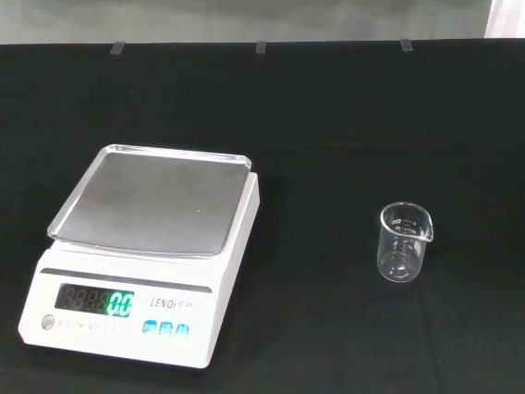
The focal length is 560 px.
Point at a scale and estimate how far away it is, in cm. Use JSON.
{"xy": [143, 255], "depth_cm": 57.1}
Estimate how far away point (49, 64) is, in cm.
97.7
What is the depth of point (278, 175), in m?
0.757
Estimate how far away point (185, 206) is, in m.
0.613
